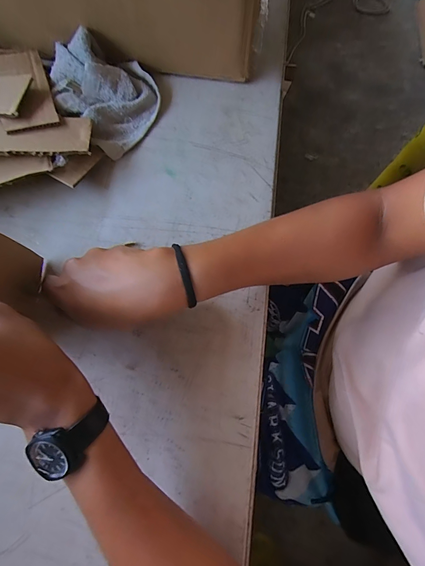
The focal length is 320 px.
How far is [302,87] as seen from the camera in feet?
4.518

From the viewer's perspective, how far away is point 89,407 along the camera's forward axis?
0.209m

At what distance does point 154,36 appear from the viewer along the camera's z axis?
0.362m

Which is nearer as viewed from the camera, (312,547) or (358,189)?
(312,547)

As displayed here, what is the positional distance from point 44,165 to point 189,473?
1.125 ft

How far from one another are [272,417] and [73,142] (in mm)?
423

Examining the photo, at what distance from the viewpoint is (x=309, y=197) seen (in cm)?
127.3

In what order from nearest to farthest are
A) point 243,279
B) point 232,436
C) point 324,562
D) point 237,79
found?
1. point 243,279
2. point 232,436
3. point 237,79
4. point 324,562

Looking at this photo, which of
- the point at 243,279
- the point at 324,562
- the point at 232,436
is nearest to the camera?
the point at 243,279

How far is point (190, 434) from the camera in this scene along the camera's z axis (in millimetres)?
292

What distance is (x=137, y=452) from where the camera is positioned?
29.0 centimetres

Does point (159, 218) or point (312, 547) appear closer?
point (159, 218)

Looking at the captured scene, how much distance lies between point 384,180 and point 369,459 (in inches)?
38.69

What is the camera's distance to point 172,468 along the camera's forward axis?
284 mm

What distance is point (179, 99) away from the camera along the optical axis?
400 mm

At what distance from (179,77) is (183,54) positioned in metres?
0.030

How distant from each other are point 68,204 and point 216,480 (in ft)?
1.067

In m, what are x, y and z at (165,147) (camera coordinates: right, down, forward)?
(-0.056, -0.164, 0.381)

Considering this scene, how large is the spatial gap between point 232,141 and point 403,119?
136.0 centimetres

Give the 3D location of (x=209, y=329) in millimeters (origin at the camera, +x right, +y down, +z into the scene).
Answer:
(-3, 47, 319)

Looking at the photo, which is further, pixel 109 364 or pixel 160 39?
pixel 160 39

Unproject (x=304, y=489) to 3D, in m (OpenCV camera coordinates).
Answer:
(0.126, 0.283, 0.432)

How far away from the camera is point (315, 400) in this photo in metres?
0.412
